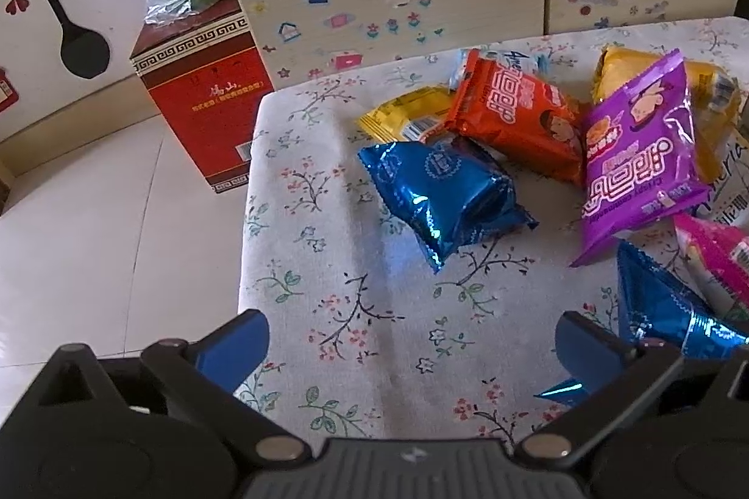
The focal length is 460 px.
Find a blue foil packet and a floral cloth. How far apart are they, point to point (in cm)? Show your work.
Blue foil packet: at (450, 192), depth ≈ 23.0 cm
Floral cloth: at (383, 346), depth ≈ 23.3 cm
Offset in the image plane ≈ 8.9 cm
Depth offset = 23.3 - 23.0 = 0.3 cm
Distance = √(offset in the image plane² + depth offset²) = √(8.9² + 0.3²) = 8.9 cm
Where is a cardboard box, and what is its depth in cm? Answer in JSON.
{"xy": [200, 66], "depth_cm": 54.3}
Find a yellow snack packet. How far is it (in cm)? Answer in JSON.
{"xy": [413, 116], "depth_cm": 31.4}
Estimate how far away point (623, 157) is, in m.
0.23
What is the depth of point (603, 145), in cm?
25.3
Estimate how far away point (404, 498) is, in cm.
4.9
